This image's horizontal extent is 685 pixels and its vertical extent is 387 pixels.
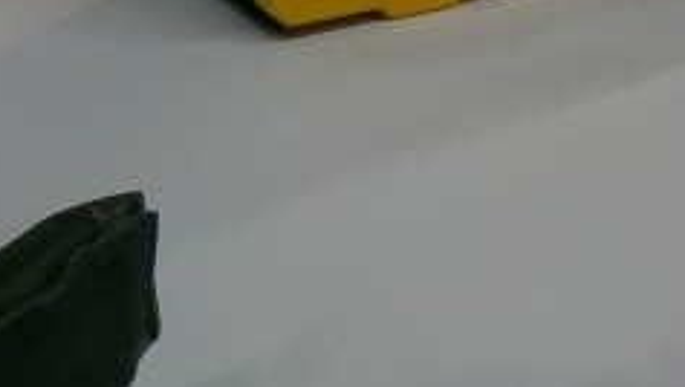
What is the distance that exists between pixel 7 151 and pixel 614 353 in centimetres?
22.7

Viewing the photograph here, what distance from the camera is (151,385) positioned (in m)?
0.167

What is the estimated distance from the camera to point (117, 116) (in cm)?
27.3

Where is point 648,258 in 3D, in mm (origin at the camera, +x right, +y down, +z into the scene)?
(105, 22, 206)

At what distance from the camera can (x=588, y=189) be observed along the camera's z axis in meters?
0.237

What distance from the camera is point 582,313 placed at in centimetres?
18.6

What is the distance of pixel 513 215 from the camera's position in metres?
0.224

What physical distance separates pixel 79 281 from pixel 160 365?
10.4 cm

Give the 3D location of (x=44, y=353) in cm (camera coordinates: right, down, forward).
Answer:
(-3.2, 1.7, 7.1)

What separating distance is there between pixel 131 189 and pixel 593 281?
163mm

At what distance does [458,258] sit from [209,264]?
0.262 feet

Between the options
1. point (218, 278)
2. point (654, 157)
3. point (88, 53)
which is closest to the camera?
point (218, 278)

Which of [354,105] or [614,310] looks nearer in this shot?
[614,310]

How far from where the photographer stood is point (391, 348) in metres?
0.176

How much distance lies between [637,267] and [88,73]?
0.252 m

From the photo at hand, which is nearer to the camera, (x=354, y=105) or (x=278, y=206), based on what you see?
(x=278, y=206)

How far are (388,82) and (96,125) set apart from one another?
0.430 feet

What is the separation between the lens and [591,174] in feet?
0.806

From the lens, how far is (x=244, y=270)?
0.658 feet

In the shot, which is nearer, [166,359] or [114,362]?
[114,362]

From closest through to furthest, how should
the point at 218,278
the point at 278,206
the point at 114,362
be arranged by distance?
1. the point at 114,362
2. the point at 218,278
3. the point at 278,206

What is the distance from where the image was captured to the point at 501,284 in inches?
7.72

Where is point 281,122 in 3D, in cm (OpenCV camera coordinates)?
(-2.5, -3.0, 27.2)
